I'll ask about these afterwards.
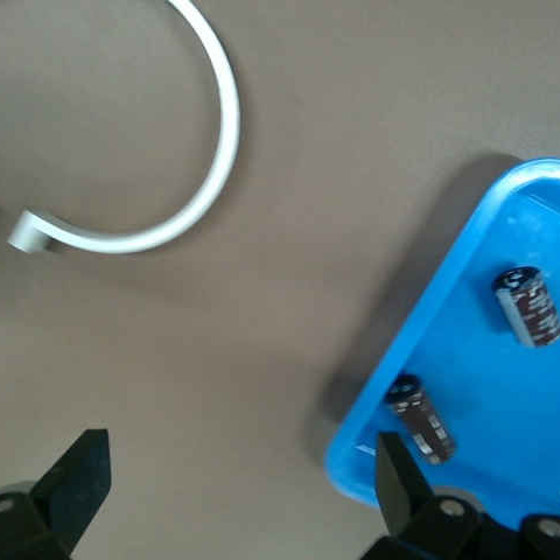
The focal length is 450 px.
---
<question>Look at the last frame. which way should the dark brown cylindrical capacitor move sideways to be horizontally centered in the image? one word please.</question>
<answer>Left</answer>
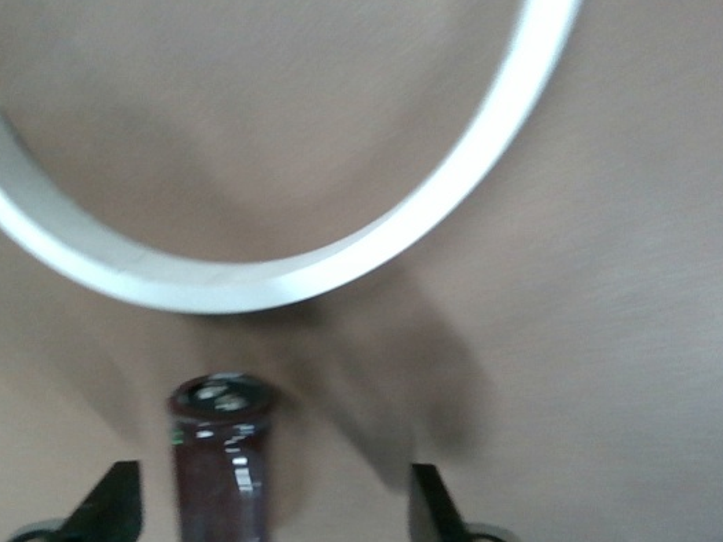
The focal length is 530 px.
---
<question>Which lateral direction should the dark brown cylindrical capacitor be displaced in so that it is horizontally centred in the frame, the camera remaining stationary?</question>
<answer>Right</answer>
